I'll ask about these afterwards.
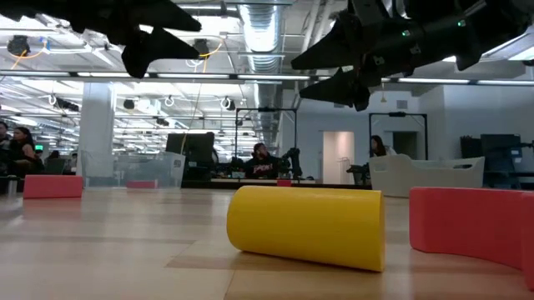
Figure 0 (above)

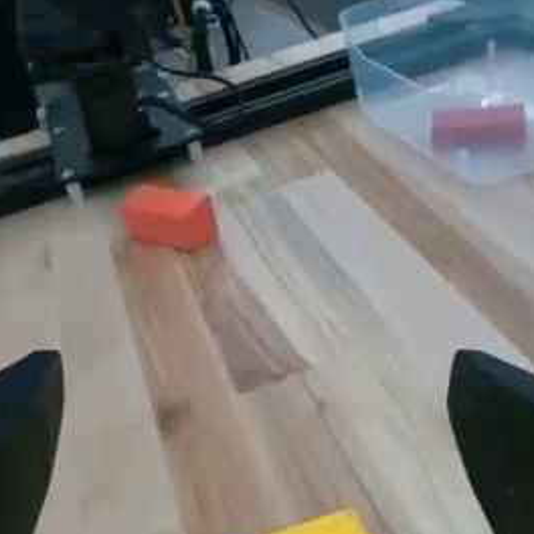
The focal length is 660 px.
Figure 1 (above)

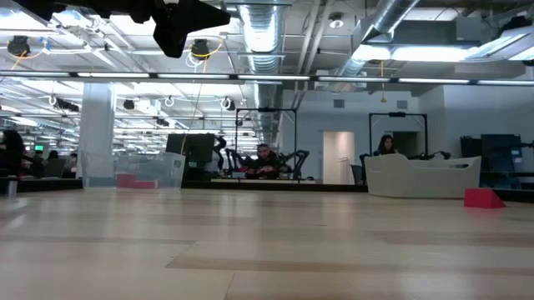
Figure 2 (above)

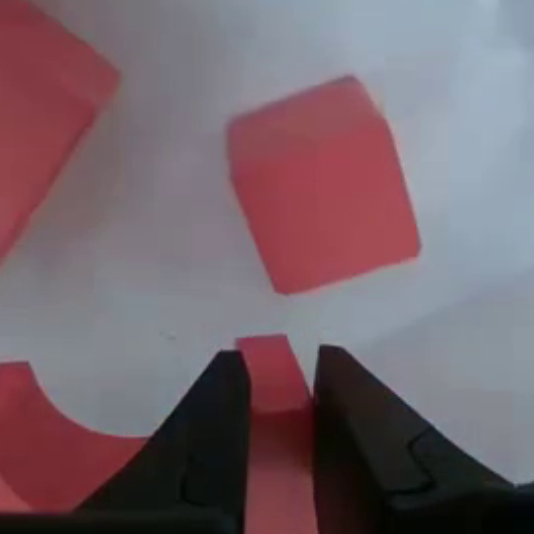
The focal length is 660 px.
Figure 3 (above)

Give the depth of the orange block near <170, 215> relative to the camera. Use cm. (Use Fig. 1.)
It's roughly 43.9 cm from the lens.
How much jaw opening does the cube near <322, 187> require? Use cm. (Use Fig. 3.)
Probably around 3.1 cm.
